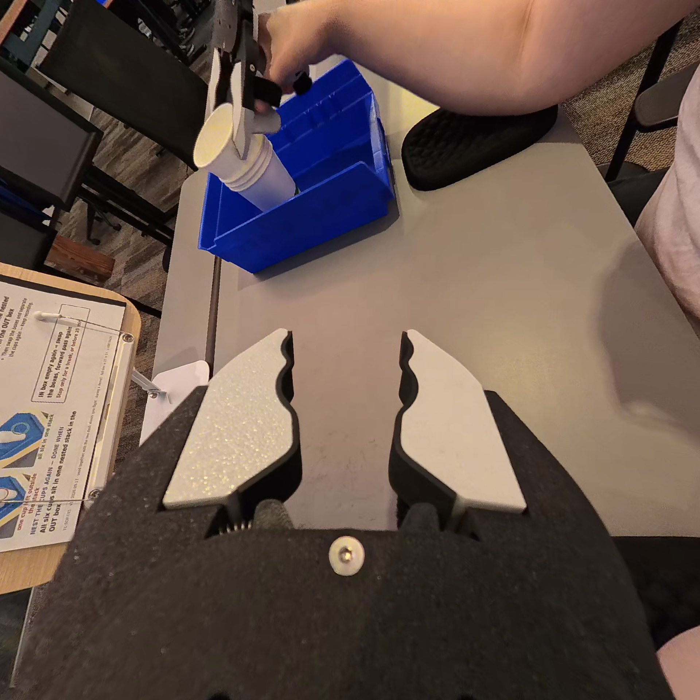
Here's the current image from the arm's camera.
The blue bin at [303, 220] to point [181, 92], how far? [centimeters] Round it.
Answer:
118 centimeters
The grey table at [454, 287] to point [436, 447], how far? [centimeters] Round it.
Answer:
31 centimeters
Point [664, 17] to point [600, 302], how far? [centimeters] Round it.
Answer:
28 centimeters
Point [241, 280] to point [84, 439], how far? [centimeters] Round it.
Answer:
33 centimeters
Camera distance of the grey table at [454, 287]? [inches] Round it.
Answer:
14 inches
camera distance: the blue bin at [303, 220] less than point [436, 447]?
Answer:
Nope
